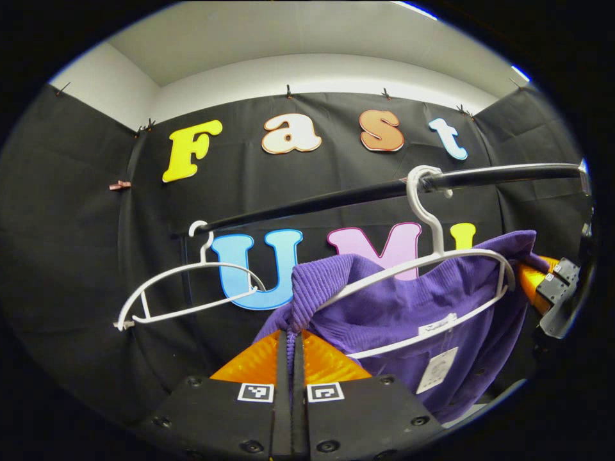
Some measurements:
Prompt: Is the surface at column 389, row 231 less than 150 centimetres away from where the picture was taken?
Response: Yes

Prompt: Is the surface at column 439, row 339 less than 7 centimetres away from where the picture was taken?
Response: No

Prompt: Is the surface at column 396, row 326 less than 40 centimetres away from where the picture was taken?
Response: Yes

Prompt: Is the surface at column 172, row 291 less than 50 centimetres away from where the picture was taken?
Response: No

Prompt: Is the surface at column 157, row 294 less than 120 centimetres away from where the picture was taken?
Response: Yes

